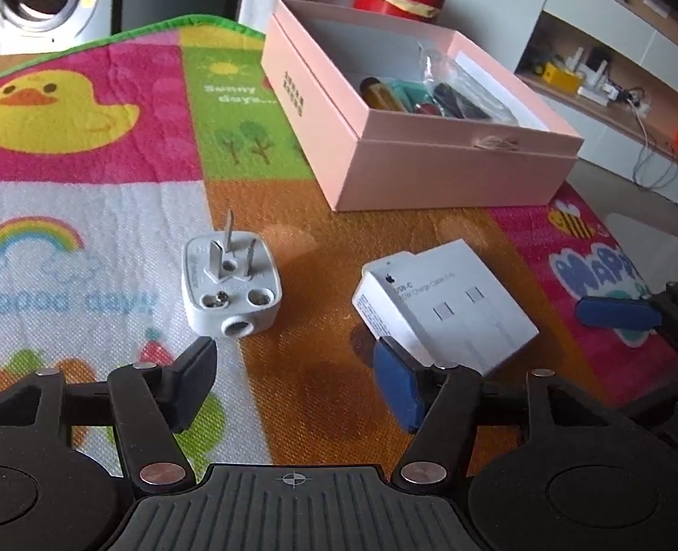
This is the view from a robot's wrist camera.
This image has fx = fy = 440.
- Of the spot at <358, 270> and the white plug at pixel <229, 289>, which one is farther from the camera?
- the spot at <358, 270>
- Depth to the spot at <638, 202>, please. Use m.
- roughly 1.816 m
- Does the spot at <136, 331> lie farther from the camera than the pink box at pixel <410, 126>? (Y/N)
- N
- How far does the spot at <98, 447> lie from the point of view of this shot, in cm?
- roughly 13.3 cm
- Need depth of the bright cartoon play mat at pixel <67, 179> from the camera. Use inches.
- roughly 8.3 in
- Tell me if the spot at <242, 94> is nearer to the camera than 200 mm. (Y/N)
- N
